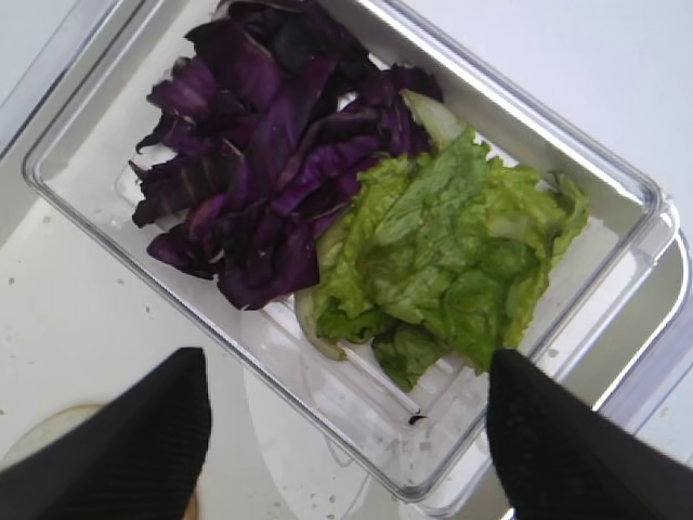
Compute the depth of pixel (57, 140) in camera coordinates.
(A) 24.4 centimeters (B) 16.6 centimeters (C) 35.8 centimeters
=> (A) 24.4 centimeters
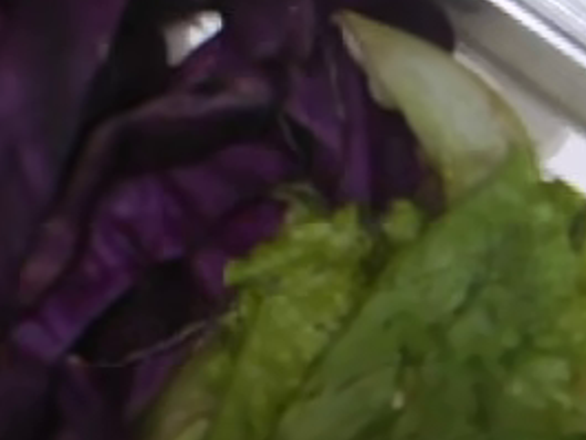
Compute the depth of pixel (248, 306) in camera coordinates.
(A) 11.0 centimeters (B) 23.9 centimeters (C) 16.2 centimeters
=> (C) 16.2 centimeters
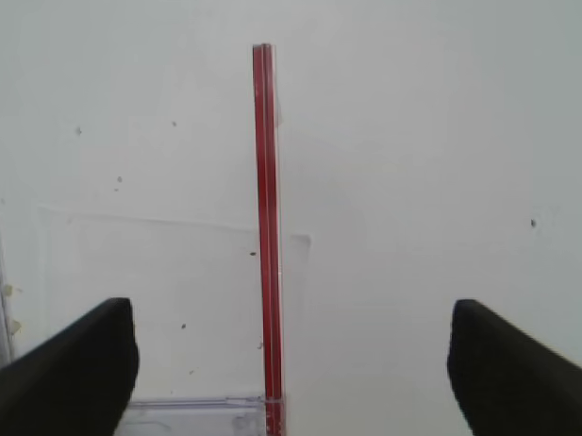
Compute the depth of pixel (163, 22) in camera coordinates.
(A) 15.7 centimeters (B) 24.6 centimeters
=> (B) 24.6 centimeters
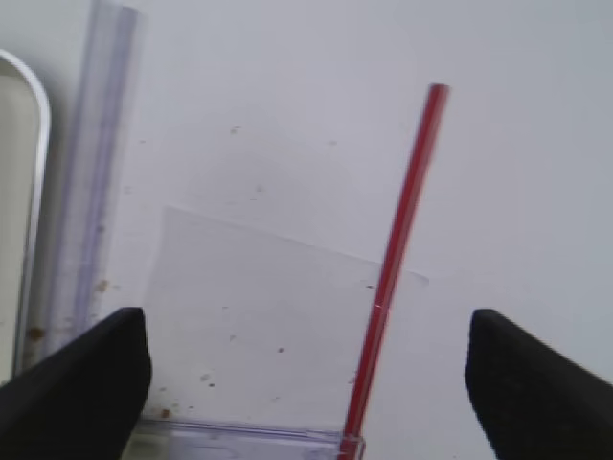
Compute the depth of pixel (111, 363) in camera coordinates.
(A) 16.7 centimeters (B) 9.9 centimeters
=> (B) 9.9 centimeters
